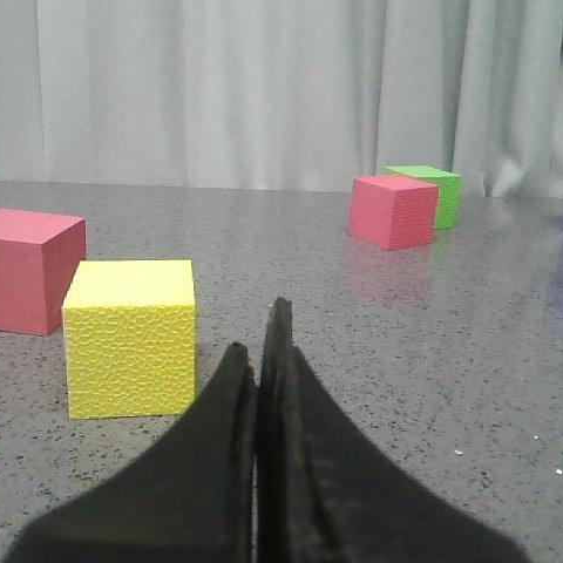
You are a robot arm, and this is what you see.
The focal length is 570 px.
The real width of the yellow cube is roughly 5.9 cm.
